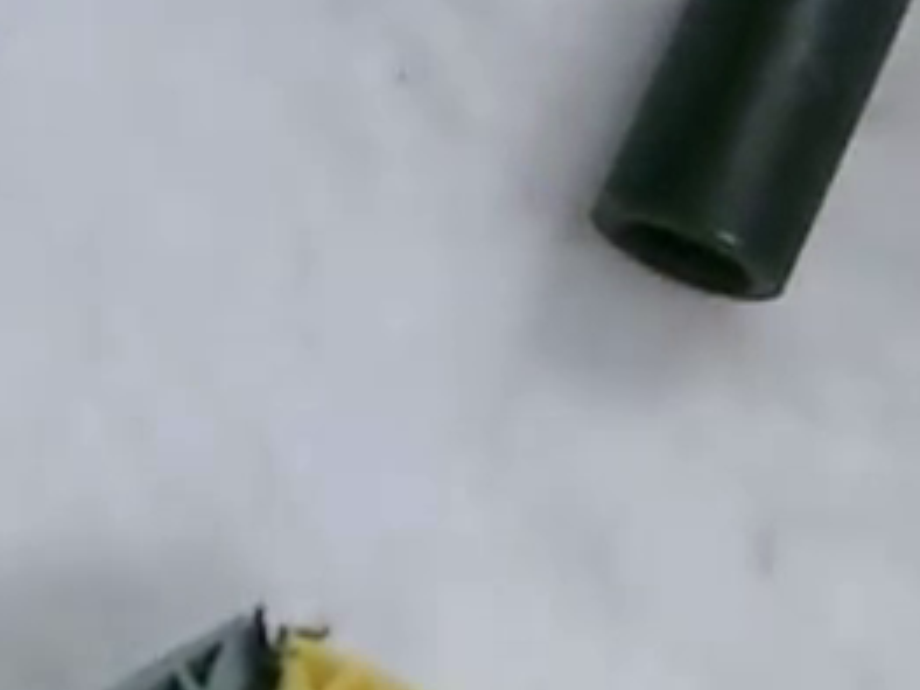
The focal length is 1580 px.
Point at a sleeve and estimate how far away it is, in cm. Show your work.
Position in the image: (767, 78)
Edges: (672, 31), (861, 115)
Size in pixels = √((861 − 672)² + (115 − 31)²) = 207 px
Real size ≈ 1.7 cm
Depth = focal length × real size ÷ size in pixels = 1580 × 1.7 ÷ 207 = 13.0 cm
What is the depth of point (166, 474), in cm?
14.2
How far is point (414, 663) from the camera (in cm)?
13.8
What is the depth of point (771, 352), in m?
0.139
